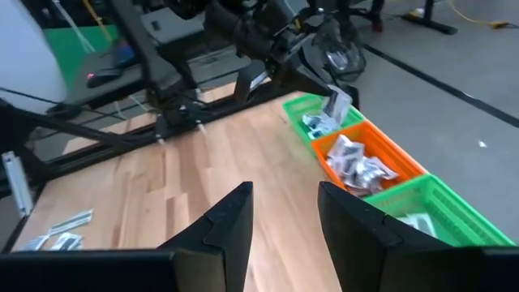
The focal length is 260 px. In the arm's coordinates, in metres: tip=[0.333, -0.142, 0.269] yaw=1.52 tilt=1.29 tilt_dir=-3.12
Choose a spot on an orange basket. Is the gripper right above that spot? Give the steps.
Orange basket: pixel (362, 133)
Going straight down, the gripper lands: below the picture
Offset right in the picture ~ 0.118 m
Offset up in the picture ~ 0.319 m
Picture right, in the arm's axes = (cos(yaw), sin(yaw)) = (cos(1.52), sin(1.52)) = (0.051, 0.999)
Picture up, in the arm's axes = (-sin(yaw), cos(yaw)) = (-0.999, 0.051)
Move = offset right * picture right + offset up * picture up = 0.118 * (0.051, 0.999) + 0.319 * (-0.999, 0.051) = (-0.313, 0.134) m
Goal = tip + move = (0.333, -0.142) + (-0.313, 0.134) = (0.020, -0.008) m
Distance to move = sqrt((-0.313)**2 + 0.134**2) = 0.340 m
Lined up (within 0.02 m)? 0.340 >= 0.02, so no
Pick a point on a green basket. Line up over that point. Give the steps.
Green basket: pixel (424, 195)
Going straight down, the gripper lands: below the picture
Offset right in the picture ~ 0.162 m
Offset up in the picture ~ 0.176 m
Picture right, in the arm's axes = (cos(yaw), sin(yaw)) = (cos(1.52), sin(1.52)) = (0.051, 0.999)
Picture up, in the arm's axes = (-sin(yaw), cos(yaw)) = (-0.999, 0.051)
Move = offset right * picture right + offset up * picture up = 0.162 * (0.051, 0.999) + 0.176 * (-0.999, 0.051) = (-0.168, 0.171) m
Goal = tip + move = (0.333, -0.142) + (-0.168, 0.171) = (0.165, 0.029) m
Distance to move = sqrt((-0.168)**2 + 0.171**2) = 0.240 m
Already lined up (within 0.02 m)? 0.240 >= 0.02, so no
